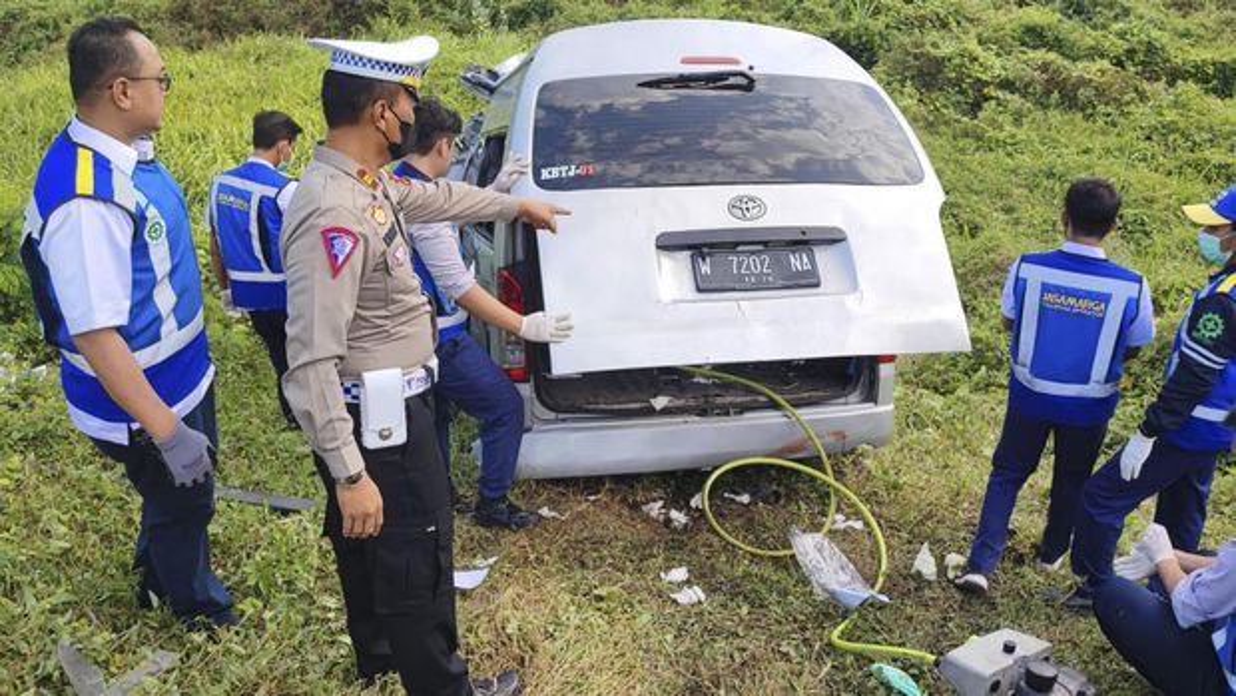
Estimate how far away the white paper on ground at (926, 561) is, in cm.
392.0
